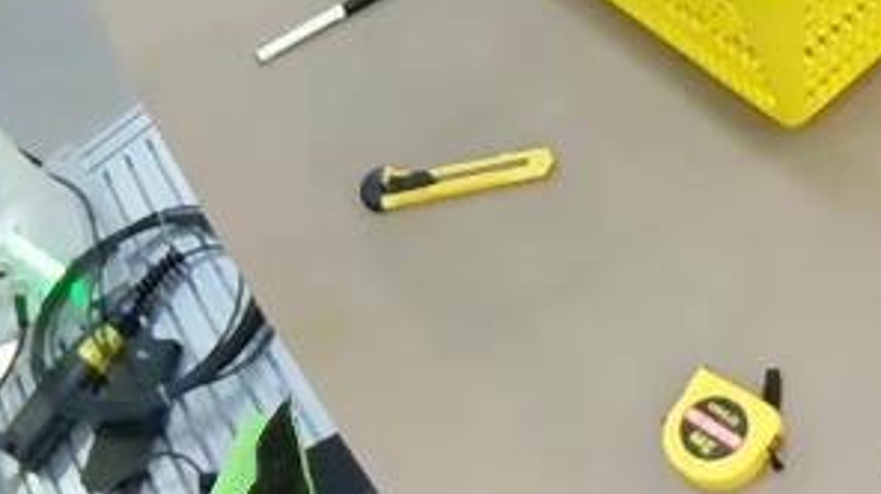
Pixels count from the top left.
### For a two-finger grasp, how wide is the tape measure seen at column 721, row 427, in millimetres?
69 mm.

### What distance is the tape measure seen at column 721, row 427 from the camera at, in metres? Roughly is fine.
0.57 m.

